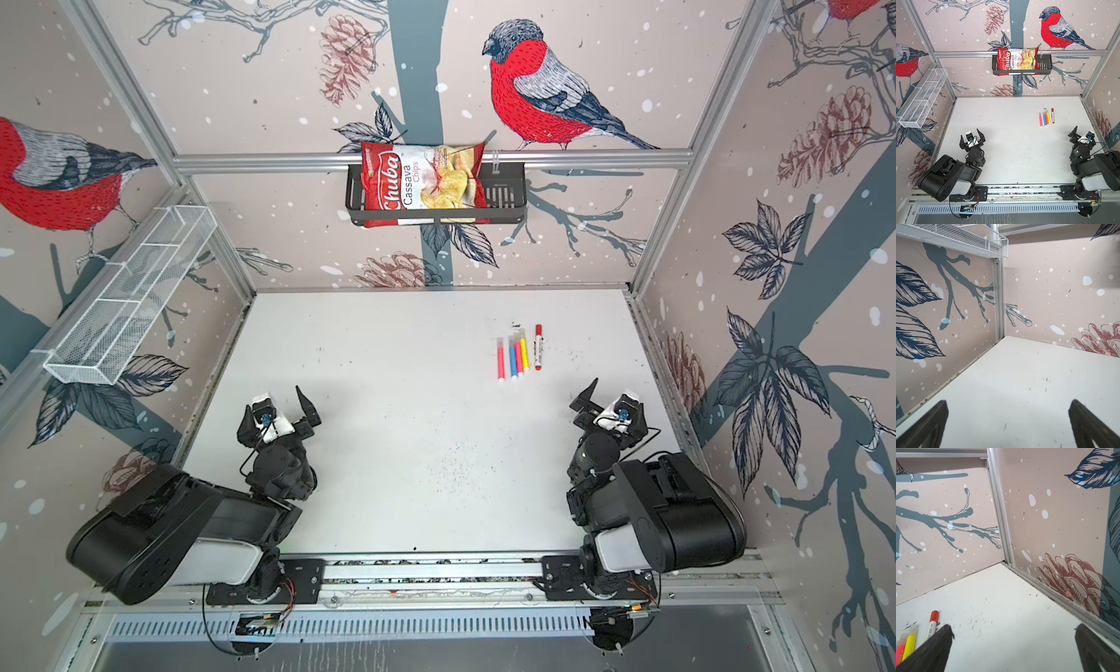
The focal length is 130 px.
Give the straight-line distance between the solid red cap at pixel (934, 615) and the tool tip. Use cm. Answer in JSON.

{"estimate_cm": 33.4}

